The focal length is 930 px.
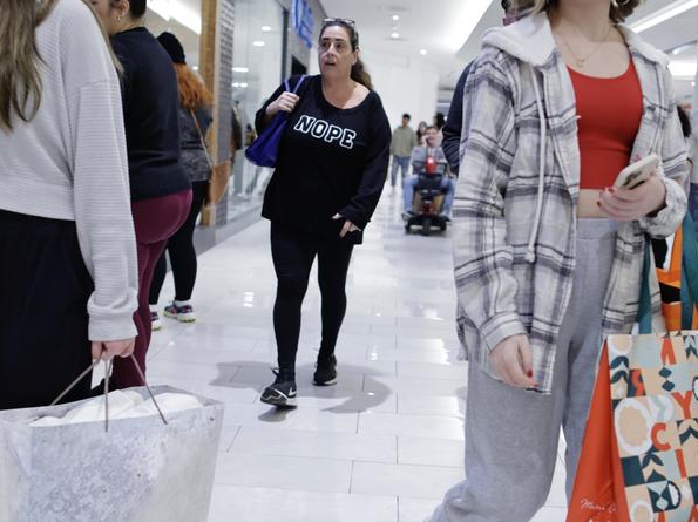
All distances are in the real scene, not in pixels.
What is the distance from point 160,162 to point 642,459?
1.86m

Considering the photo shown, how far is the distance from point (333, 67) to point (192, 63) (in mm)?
5362

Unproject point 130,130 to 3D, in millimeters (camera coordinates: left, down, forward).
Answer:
(672, -400, 2868)

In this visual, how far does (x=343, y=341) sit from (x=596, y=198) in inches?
144

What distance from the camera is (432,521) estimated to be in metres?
2.10

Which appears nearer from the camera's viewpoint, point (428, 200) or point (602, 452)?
point (602, 452)

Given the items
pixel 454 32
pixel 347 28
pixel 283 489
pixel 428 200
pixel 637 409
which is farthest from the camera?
pixel 454 32

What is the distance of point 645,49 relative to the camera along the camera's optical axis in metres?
1.80

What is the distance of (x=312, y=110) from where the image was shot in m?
3.93

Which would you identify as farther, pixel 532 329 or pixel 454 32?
pixel 454 32

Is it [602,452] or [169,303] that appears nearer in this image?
[602,452]

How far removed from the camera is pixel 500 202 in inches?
68.9

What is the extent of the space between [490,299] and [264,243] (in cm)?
860

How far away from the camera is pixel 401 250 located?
1027cm

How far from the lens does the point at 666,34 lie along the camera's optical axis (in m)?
20.6

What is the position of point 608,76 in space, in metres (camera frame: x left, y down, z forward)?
(-0.47, -0.34, 1.76)

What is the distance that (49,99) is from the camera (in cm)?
158

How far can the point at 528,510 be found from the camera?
6.10 feet

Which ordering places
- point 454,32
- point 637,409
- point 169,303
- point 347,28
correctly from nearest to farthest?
1. point 637,409
2. point 347,28
3. point 169,303
4. point 454,32

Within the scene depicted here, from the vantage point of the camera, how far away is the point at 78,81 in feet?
5.20

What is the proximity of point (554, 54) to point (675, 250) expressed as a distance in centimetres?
42

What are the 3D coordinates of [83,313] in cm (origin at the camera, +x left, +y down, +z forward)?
(49, 10, 171)

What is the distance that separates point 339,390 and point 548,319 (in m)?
2.64
